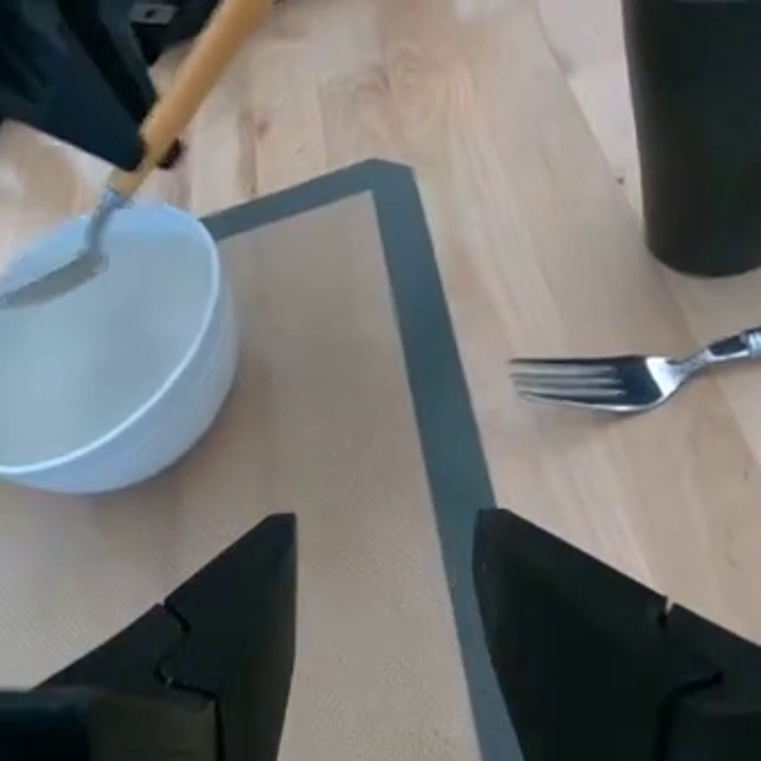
(1) Nudging the black cup sideways with fingers on its right side in the camera's view: toward the gripper or away from the gripper?
Solution: toward the gripper
(2) Which way, right or left, should the black cup be pushed, as seen from the camera, to bring it to the middle of the picture?
Solution: left
